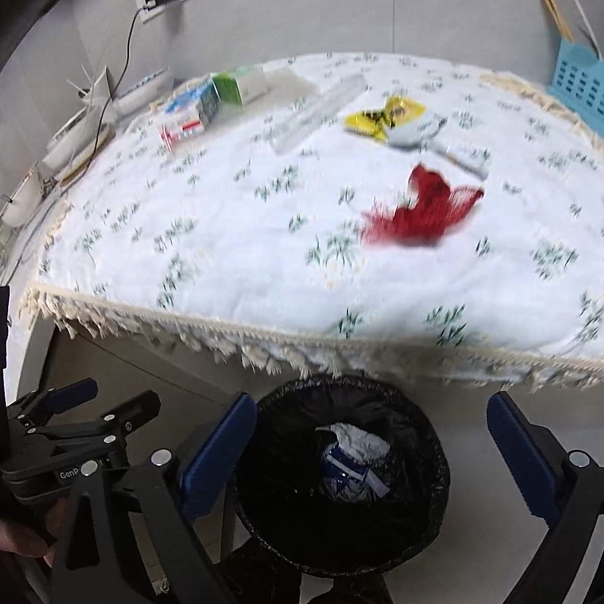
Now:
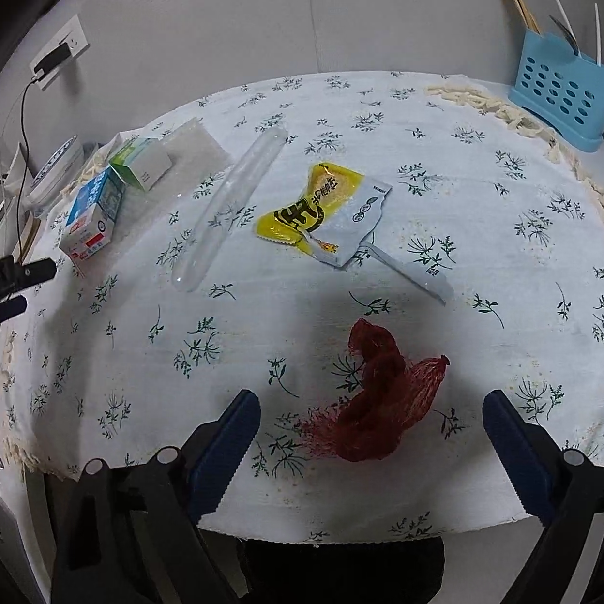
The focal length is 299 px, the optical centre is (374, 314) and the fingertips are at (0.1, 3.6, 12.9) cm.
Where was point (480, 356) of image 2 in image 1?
[508, 213]
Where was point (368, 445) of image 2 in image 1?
[418, 224]
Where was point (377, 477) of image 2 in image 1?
[418, 268]
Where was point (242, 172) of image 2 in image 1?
[330, 99]
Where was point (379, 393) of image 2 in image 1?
[428, 200]
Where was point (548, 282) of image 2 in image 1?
[563, 192]
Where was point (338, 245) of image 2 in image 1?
[406, 136]
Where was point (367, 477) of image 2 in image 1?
[409, 267]
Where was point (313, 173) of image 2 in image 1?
[390, 101]
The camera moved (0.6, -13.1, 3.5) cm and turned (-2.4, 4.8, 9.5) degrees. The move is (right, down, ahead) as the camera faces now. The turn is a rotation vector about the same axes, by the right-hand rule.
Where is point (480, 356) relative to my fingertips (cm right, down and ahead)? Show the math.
Match in image 1: (508, 213)
Lens distortion: too large to triangulate
Depth ≈ 18.2 cm
Right of the camera ≈ 6.8 cm
Down from the camera ≈ 2.7 cm
Offset = (right, down, depth) - fingertips = (6.8, 2.7, 18.2) - (0.1, 3.6, 12.9) = (6.7, -0.9, 5.3) cm
Would closing now pinch that exact spot? no
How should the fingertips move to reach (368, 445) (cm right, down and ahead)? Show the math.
Match in image 1: (418, 224)
Lens distortion: small
Corrected for the turn = (418, 224) rotated by (2.4, -4.8, -9.5) degrees = (377, 207)
Disparity in y = 207 - 445 = -238 px
Pixels from centre = 207 - 314 = -107 px
Depth = (focal length * move down - pixels from centre * move ahead) / disparity = (299 * (-13.1) - (-107) * 3.5) / (-238) = (-3916.9 - (-374.5)) / (-238) = -3542.4 / (-238) = 14.9 cm
Right of the camera ≈ -0.3 cm
Down from the camera ≈ 7.0 cm
Offset = (right, down, depth) - fingertips = (-0.3, 7.0, 14.9) - (0.1, 3.6, 12.9) = (-0.4, 3.4, 2.0) cm
Would closing now pinch that exact spot? no
